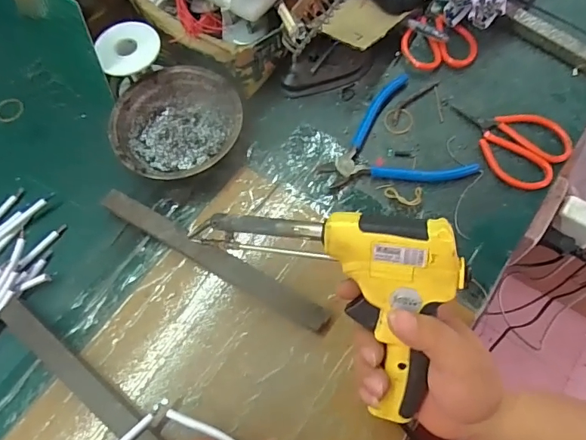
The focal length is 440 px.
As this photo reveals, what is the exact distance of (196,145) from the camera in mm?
450

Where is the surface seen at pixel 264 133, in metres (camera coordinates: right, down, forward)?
(-0.030, -0.091, 0.466)

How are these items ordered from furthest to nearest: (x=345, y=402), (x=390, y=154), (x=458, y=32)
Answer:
1. (x=458, y=32)
2. (x=390, y=154)
3. (x=345, y=402)

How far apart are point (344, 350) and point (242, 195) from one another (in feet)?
0.574

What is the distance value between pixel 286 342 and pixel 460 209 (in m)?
0.204

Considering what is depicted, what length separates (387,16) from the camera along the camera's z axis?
1.542 ft

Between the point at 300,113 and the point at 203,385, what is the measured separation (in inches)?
11.14

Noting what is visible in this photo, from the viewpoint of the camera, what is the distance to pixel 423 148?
1.461 ft

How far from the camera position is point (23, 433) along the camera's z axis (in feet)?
1.197

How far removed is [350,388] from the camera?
35.9 centimetres

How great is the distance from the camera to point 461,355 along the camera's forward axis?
282mm

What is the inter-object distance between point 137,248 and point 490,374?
0.319m

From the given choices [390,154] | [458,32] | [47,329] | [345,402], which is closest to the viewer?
[345,402]

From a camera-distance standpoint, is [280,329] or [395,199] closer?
[280,329]

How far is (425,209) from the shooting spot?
41.8 cm

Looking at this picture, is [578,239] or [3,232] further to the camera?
[578,239]

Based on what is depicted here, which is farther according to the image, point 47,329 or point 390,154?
point 390,154

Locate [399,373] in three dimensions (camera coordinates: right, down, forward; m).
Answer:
(0.075, 0.107, 0.309)

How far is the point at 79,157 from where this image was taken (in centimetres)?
46.6

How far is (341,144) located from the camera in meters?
0.451

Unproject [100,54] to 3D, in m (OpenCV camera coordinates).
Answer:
(-0.187, -0.162, 0.434)

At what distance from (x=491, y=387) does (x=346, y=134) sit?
26.9cm

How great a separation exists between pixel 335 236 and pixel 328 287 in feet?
0.335
